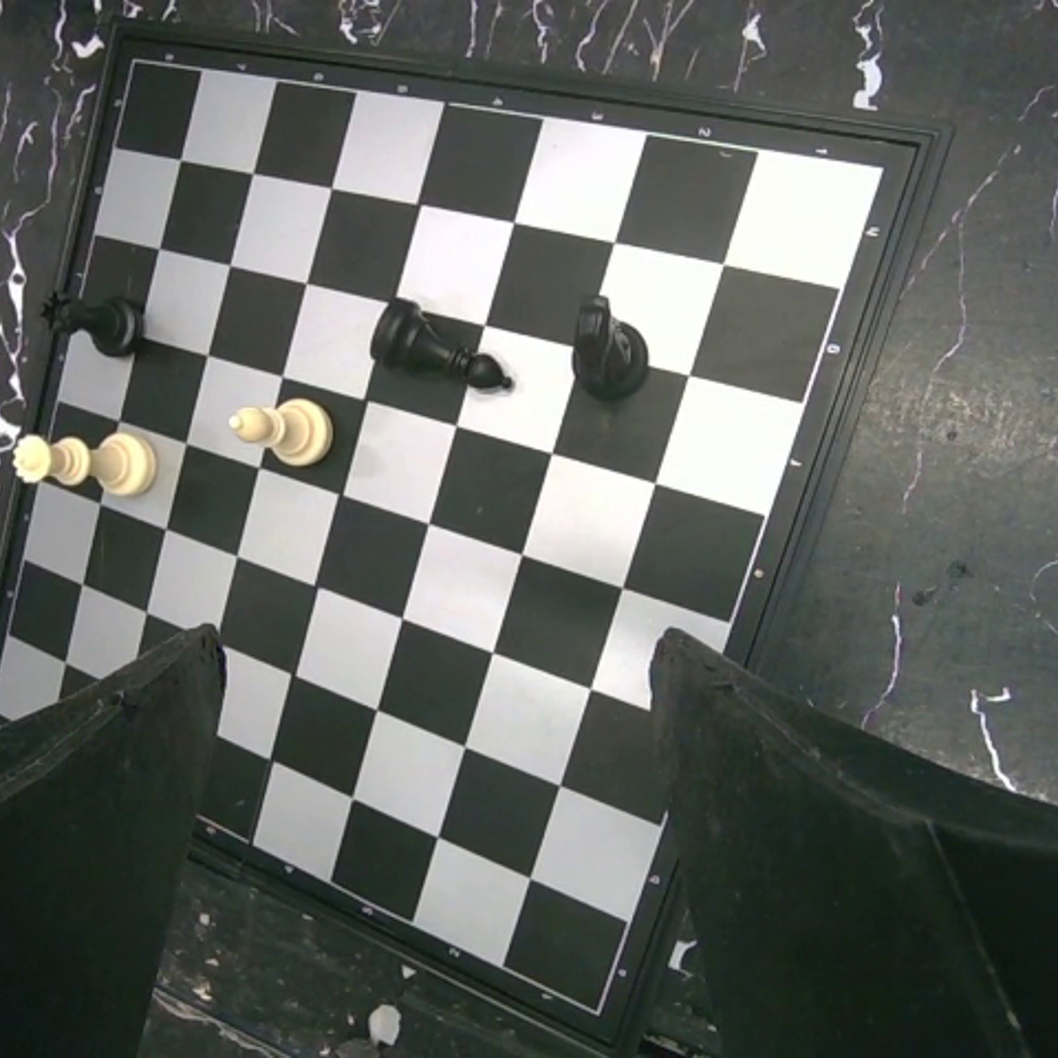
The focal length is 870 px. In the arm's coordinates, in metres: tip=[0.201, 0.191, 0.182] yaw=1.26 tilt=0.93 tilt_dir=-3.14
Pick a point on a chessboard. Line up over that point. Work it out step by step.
Chessboard: pixel (441, 605)
Going straight down, the gripper lands at: (603, 599)
Error right in the picture ≈ -0.058 m
Error up in the picture ≈ -0.004 m
Picture right, in the arm's axes = (cos(yaw), sin(yaw)) = (cos(1.26), sin(1.26)) = (0.306, 0.952)
Picture up, in the arm's axes = (-sin(yaw), cos(yaw)) = (-0.952, 0.306)
Move = error right × picture right + error up × picture up = -0.058 × (0.306, 0.952) + (-0.004) × (-0.952, 0.306) = (-0.014, -0.056) m
New position = tip + move = (0.201, 0.191) + (-0.014, -0.056) = (0.187, 0.135) m
Distance to move = √((-0.014)² + (-0.056)²) = 0.058 m
Lined up already (within 0.02 m)? 0.058 ≥ 0.02, so no
